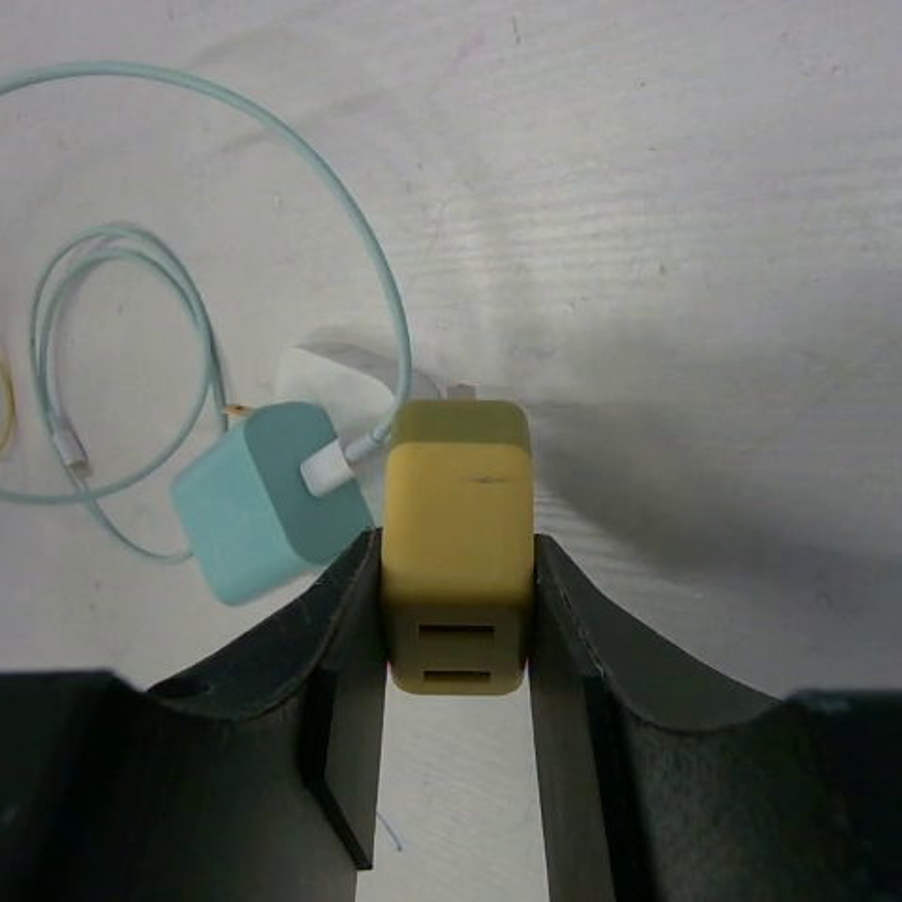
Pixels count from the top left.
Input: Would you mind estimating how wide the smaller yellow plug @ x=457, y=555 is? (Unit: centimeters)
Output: About 2.5 cm across.
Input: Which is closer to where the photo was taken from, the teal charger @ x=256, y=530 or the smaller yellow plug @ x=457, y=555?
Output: The smaller yellow plug.
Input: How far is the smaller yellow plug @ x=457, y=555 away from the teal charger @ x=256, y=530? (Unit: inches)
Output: They're about 3.0 in apart.
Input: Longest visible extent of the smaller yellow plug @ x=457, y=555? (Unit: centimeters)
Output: I'd say 5.3 cm.
